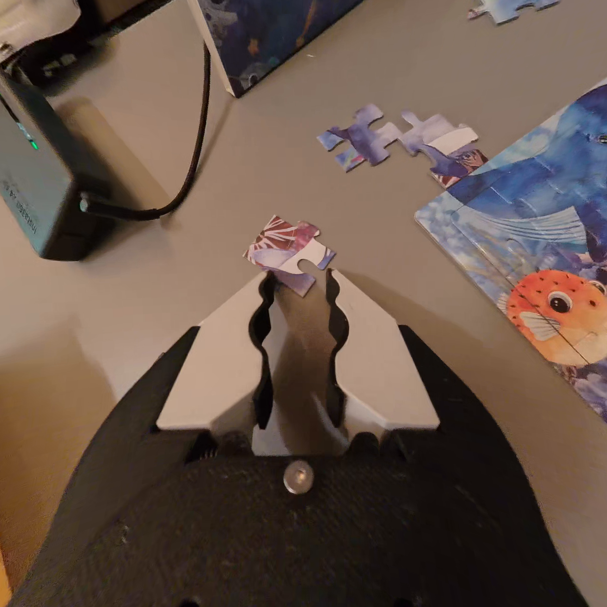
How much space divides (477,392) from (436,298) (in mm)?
53

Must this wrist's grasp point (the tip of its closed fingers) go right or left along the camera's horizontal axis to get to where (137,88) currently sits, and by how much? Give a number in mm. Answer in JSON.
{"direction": "left", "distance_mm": 127}

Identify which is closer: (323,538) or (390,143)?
(323,538)

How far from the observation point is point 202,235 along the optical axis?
0.539 ft

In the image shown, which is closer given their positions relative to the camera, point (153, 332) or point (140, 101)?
point (153, 332)

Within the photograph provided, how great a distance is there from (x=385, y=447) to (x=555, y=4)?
316mm

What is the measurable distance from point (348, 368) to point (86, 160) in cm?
18.6

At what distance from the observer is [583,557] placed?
0.378 ft

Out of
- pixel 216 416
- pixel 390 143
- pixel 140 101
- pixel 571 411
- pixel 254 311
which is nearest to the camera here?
pixel 216 416

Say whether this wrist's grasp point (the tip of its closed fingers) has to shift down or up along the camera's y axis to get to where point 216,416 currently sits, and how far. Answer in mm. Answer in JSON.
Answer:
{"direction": "down", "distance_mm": 43}

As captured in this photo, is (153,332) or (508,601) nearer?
(508,601)

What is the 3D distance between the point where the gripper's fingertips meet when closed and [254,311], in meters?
0.057

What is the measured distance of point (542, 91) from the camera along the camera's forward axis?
0.548 feet

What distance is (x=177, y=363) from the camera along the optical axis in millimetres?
80

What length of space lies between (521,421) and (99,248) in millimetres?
266

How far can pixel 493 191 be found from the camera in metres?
0.155

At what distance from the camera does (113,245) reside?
16.7 centimetres

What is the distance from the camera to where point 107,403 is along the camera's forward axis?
14.6 centimetres

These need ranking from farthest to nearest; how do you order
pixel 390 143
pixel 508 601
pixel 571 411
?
pixel 390 143, pixel 571 411, pixel 508 601

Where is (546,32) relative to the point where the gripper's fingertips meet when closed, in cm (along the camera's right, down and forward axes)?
(16.8, -17.3, 2.4)

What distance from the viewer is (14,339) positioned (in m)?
0.158

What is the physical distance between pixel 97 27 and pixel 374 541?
0.368 m

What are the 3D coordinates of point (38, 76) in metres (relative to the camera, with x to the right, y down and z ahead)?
(-0.203, -0.174, 0.195)

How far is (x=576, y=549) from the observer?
116 millimetres

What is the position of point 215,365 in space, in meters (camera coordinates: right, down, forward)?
(-0.027, 0.019, 0.079)

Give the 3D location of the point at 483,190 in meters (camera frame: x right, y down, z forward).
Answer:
(0.110, -0.069, 0.156)

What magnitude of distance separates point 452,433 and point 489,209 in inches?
5.82
